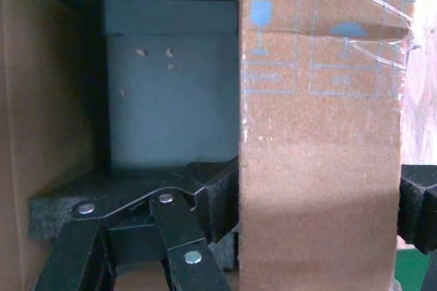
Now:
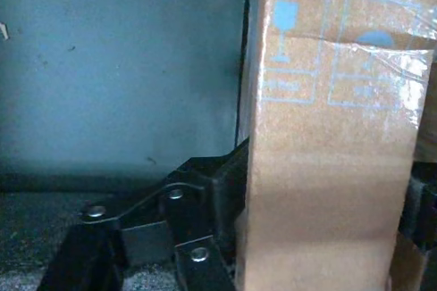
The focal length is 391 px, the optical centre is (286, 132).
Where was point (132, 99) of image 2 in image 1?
[188, 124]
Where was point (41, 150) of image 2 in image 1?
[140, 156]
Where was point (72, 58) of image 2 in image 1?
[156, 104]
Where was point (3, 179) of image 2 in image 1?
[119, 174]
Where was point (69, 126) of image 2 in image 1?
[154, 141]
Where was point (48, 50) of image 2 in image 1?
[144, 101]
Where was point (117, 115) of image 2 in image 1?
[180, 134]
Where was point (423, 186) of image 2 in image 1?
on the gripper
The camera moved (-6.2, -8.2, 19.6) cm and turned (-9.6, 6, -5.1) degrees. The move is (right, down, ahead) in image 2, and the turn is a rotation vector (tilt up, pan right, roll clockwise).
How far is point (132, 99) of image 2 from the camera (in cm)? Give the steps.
Match in image 1: (188, 124)
Lens distortion: small
With the camera's turn undone = (188, 124) rotated by (9.6, -6, 5.1) degrees = (145, 45)
Disparity in y = 45 − 99 = -54 px
Pixels from centre = 45 − 132 = -87 px
Depth = (focal length × move down − pixels from centre × move ahead) ÷ disparity = (391 × (-8.2) − (-87) × 19.6) ÷ (-54) = (-3206.2 − (-1705.2)) ÷ (-54) = -1501 ÷ (-54) = 27.8 cm
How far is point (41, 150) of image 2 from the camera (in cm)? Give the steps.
Match in image 1: (140, 156)
Lens distortion: small
With the camera's turn undone = (140, 156) rotated by (9.6, -6, 5.1) degrees = (91, 74)
Disparity in y = 74 − 150 = -76 px
Pixels from centre = 74 − 132 = -58 px
Depth = (focal length × move down − pixels from centre × move ahead) ÷ disparity = (391 × (-8.2) − (-58) × 19.6) ÷ (-76) = (-3206.2 − (-1136.8)) ÷ (-76) = -2069.4 ÷ (-76) = 27.2 cm
